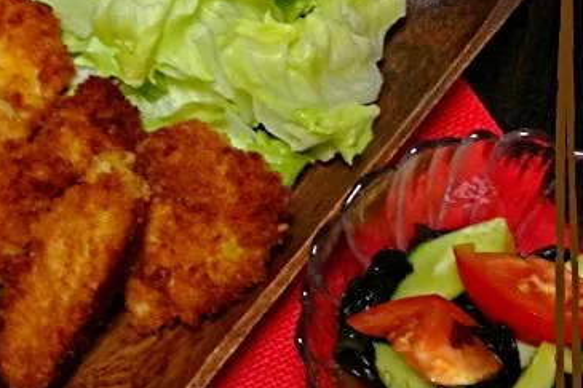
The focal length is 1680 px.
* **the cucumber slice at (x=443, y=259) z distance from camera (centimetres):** 48.6
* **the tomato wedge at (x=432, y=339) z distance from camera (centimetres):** 46.7
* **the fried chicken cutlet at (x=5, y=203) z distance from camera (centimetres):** 52.3
